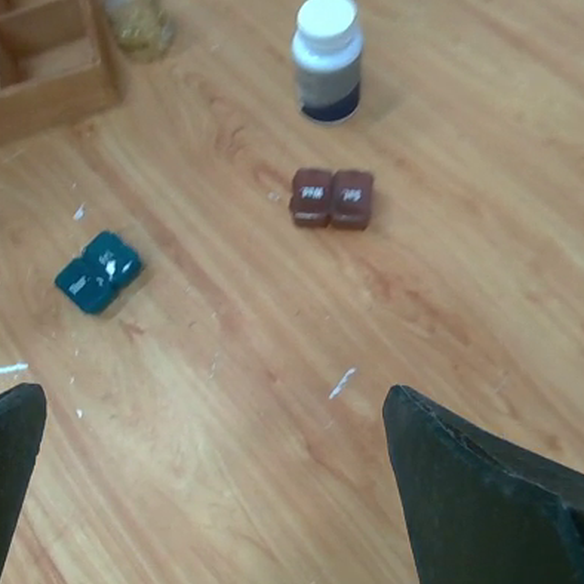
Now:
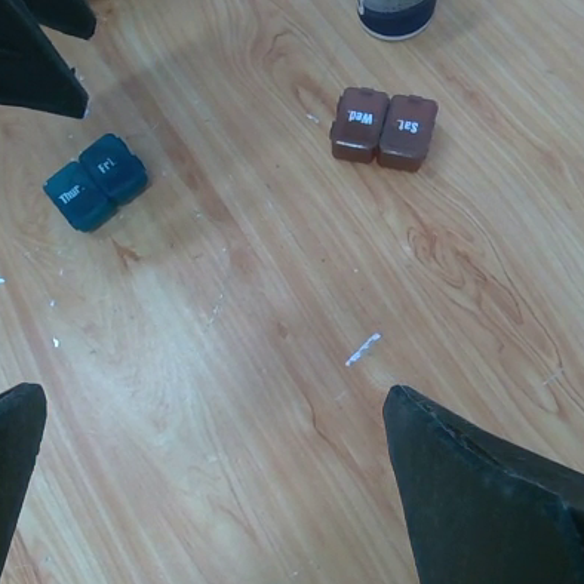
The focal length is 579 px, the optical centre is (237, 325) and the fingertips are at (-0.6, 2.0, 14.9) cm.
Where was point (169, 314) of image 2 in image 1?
[175, 376]
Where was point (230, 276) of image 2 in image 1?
[222, 336]
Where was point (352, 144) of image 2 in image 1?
[308, 214]
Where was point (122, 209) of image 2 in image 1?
[122, 292]
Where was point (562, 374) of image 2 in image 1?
[509, 381]
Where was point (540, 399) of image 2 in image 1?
[494, 404]
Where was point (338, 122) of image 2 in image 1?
[295, 197]
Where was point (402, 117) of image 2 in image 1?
[346, 188]
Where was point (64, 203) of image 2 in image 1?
[74, 293]
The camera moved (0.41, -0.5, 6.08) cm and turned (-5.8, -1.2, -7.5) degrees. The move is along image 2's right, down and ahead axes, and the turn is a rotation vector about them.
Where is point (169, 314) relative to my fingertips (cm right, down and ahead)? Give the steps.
Same point in image 1: (175, 376)
Lens distortion: small
With the camera's turn undone = (175, 376) rotated by (5.8, 1.2, 7.5) degrees = (185, 310)
Disparity in x = 185 - 169 = 16 px
Pixels from centre = 185 - 237 = -52 px
Depth = (focal length × move right - pixels from centre × move ahead) / disparity = (579 × 0.41 - (-52) × 6.08) / 16 = (237.39 - (-316.16)) / 16 = 553.55 / 16 = 34.6 cm
Right of the camera = (x - centre x) × depth / focal length = (169 - 237) × 34.6 / 579 = -4.1 cm
Down from the camera = (y - centre y) × depth / focal length = (314 - 325) × 34.6 / 579 = -0.7 cm
From the fingertips = (right, down, depth) - fingertips = (-4.1, -0.7, 34.6) - (-0.6, 2.0, 14.9) = (-3.5, -2.7, 19.7) cm
Between the fingers? no
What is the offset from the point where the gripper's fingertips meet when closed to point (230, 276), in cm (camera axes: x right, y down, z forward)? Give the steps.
Same point in image 1: (222, 336)
Lens distortion: small
With the camera's turn undone = (222, 336) rotated by (5.8, 1.2, 7.5) degrees = (237, 276)
Disparity in x = 237 - 230 = 7 px, too small to triangulate
Estimated depth ≈ 35.5 cm
Right of the camera = (x - centre x) × depth / focal length = (230 - 237) × 35.5 / 579 = -0.4 cm
Down from the camera = (y - centre y) × depth / focal length = (276 - 325) × 35.5 / 579 = -3.0 cm
From the fingertips = (right, down, depth) - fingertips = (-0.4, -3.0, 35.5) - (-0.6, 2.0, 14.9) = (0.2, -5.0, 20.6) cm
Between the fingers? no
